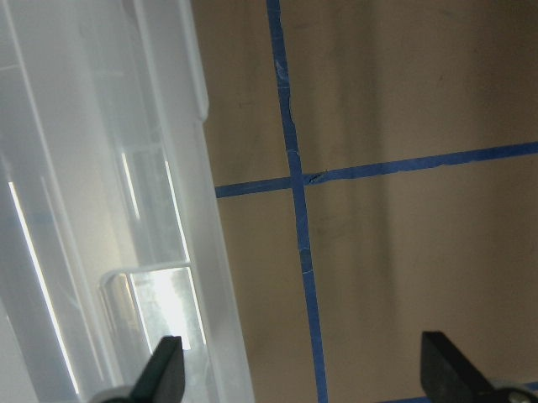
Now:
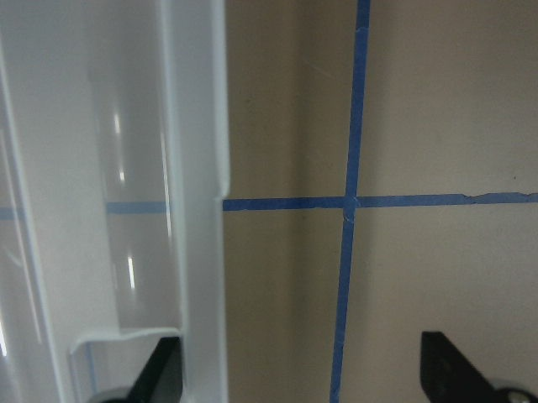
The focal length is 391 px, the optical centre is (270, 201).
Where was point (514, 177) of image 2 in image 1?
out of view
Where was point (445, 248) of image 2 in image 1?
out of view
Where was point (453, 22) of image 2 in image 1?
out of view
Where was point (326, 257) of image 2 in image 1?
out of view
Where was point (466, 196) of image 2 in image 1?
out of view
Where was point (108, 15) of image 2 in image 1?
out of view
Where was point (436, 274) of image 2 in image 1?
out of view
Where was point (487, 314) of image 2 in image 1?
out of view
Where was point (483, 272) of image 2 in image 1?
out of view
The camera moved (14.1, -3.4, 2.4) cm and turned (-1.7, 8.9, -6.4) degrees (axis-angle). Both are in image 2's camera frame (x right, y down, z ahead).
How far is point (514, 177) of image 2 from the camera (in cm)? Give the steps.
In image 1: out of view, so can't triangulate
Depth by eye ≈ 34.6 cm
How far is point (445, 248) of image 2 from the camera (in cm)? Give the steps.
In image 1: out of view, so can't triangulate
Depth by eye ≈ 35.8 cm
